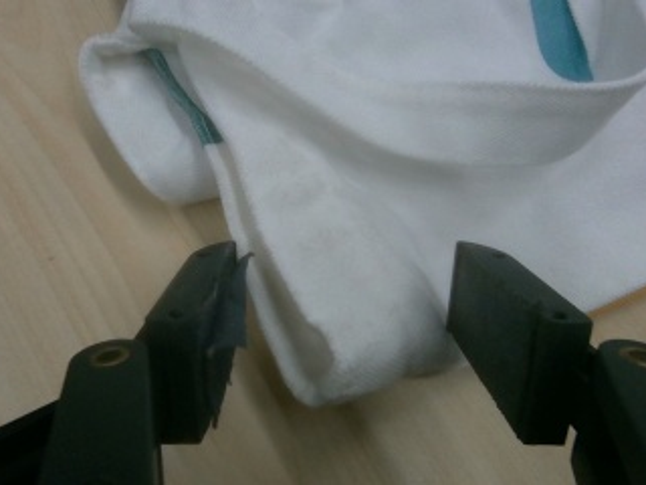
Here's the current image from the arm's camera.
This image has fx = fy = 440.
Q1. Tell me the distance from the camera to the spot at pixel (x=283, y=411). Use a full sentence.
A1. The z-distance from the camera to the spot at pixel (x=283, y=411) is 4.8 inches.

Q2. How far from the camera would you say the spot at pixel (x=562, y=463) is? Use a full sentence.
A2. In this image, the depth of the spot at pixel (x=562, y=463) is roughly 4.9 inches.

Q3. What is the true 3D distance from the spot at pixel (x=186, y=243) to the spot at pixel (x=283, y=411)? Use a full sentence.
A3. The spot at pixel (x=186, y=243) and the spot at pixel (x=283, y=411) sit about 2.1 inches from each other.

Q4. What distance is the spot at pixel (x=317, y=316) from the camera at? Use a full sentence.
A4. The distance between the lens and the spot at pixel (x=317, y=316) is 3.7 inches.

